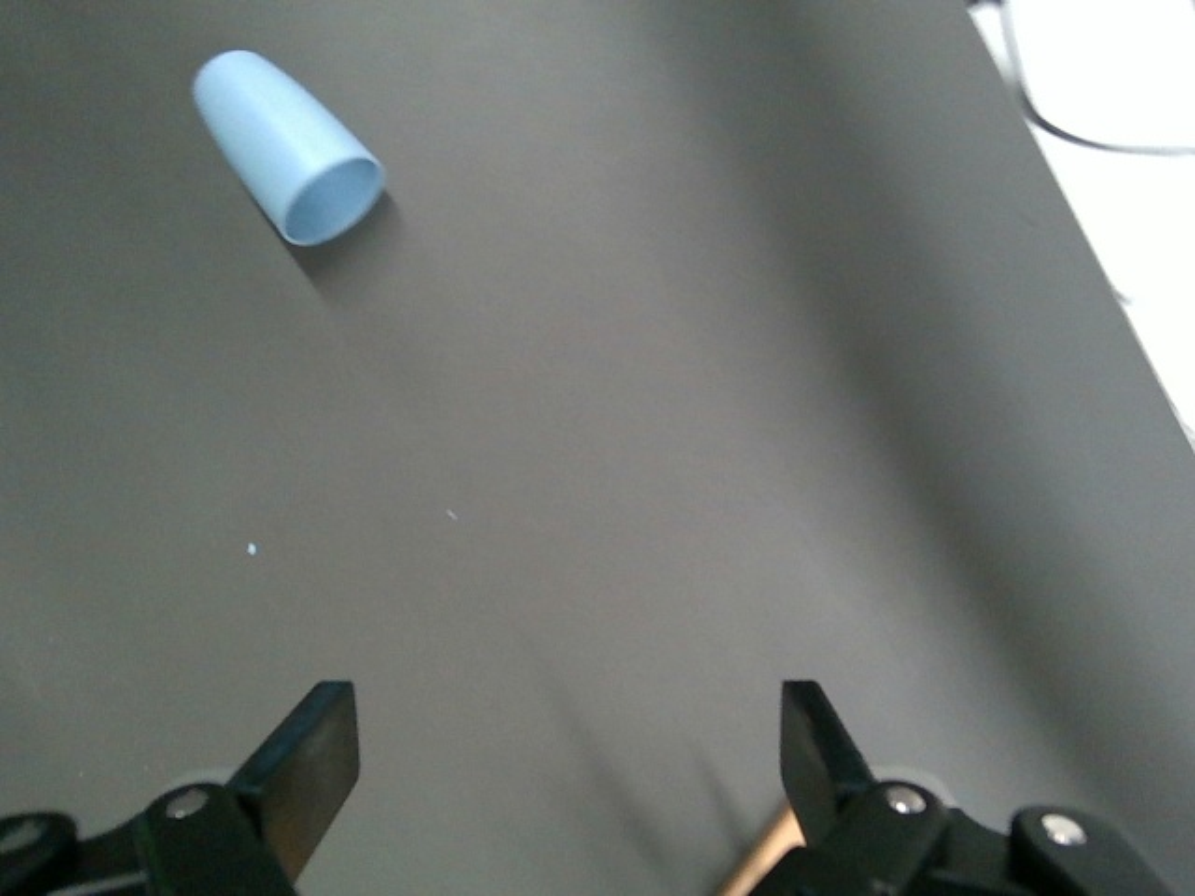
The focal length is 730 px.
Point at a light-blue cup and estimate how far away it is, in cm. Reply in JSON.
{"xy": [309, 172], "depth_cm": 45.0}
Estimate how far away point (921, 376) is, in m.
0.53
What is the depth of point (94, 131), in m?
0.50
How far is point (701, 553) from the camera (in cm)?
54.5
